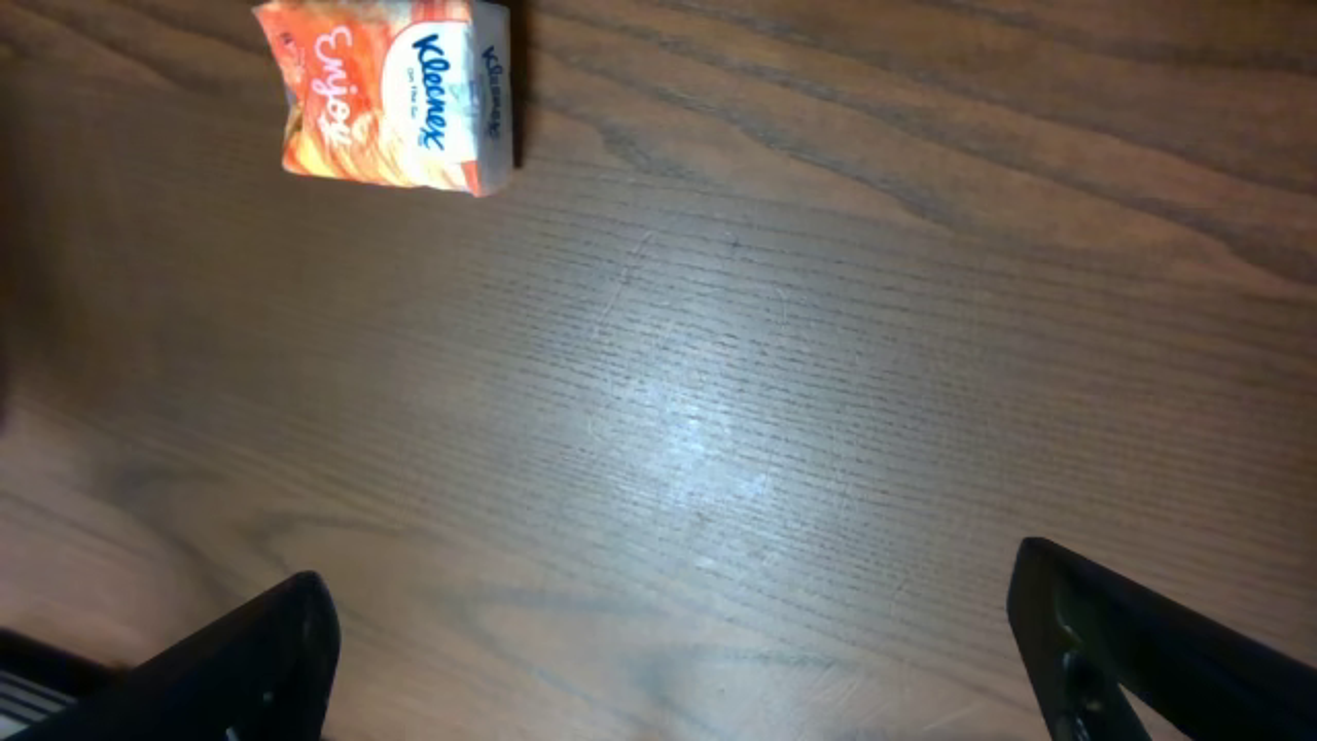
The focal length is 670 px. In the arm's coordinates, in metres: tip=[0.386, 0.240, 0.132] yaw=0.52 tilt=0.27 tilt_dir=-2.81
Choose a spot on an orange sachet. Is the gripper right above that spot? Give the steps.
Orange sachet: pixel (392, 64)
Where the gripper would land: (765, 321)
Error right in the image ≈ -0.101 m
Error up in the image ≈ 0.077 m
Image right, in the arm's axes = (cos(yaw), sin(yaw)) = (cos(0.52), sin(0.52)) = (0.868, 0.497)
Image up, in the arm's axes = (-sin(yaw), cos(yaw)) = (-0.497, 0.868)
Move = error right × image right + error up × image up = -0.101 × (0.868, 0.497) + 0.077 × (-0.497, 0.868) = (-0.126, 0.017) m
New position = tip + move = (0.386, 0.240) + (-0.126, 0.017) = (0.260, 0.257) m
Distance to move = √((-0.126)² + 0.017²) = 0.127 m
Lined up (within 0.02 m)? 0.127 ≥ 0.02, so no
